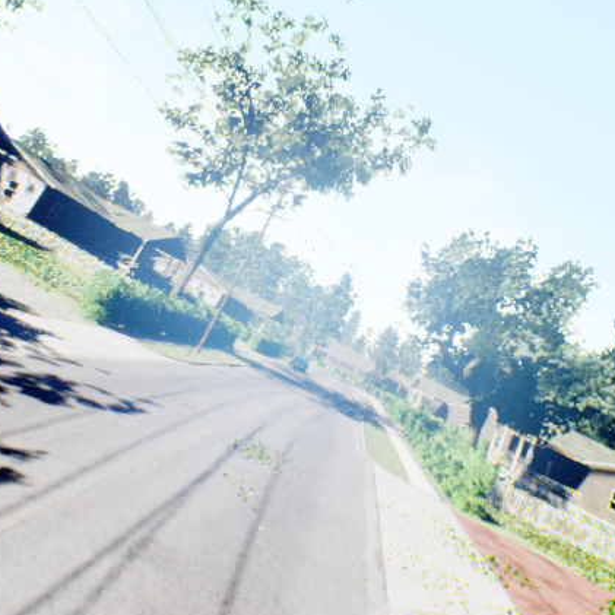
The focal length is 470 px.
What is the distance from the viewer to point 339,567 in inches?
334

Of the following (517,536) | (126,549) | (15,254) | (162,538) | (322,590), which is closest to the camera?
(126,549)

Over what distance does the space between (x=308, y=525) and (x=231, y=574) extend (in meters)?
3.25

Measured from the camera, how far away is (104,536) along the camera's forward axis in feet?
20.6

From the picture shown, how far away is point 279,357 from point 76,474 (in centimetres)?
5765

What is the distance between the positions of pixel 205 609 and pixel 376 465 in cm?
1472

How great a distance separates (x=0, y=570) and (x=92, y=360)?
33.3 ft

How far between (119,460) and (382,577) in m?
5.02

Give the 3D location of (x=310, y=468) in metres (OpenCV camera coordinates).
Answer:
(0.18, 4.54, 14.20)

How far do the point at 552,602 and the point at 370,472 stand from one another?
6.74 m

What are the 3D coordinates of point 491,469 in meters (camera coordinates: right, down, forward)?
(7.44, 6.38, 18.91)

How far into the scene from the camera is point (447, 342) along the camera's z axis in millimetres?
27937

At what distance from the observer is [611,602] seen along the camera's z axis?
26.7 feet

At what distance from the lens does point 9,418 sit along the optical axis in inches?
325

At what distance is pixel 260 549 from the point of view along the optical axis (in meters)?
7.79

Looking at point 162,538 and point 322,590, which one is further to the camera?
point 322,590

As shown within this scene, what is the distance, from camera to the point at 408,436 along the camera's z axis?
116ft

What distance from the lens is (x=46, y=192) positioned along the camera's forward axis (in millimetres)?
42027

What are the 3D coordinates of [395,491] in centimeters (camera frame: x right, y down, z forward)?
(304, 607, 1631)

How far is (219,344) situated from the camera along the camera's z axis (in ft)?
126

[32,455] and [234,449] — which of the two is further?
[234,449]

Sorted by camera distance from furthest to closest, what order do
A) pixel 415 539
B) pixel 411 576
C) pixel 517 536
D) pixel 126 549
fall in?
pixel 517 536
pixel 415 539
pixel 411 576
pixel 126 549

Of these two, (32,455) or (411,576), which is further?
(411,576)
